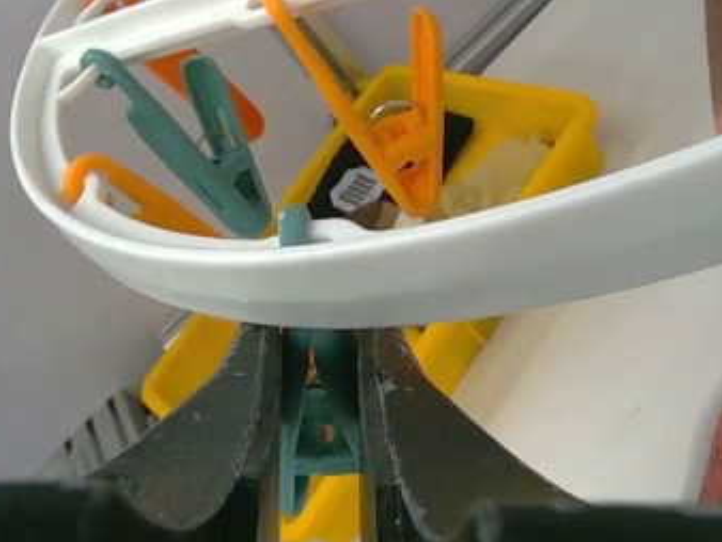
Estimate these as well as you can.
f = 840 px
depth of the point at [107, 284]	79.0 centimetres.
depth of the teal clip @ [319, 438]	12.9 centimetres.
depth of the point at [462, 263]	10.1 centimetres.
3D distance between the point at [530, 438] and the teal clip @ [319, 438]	44.0 centimetres.
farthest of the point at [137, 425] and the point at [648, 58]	The point at [137, 425].
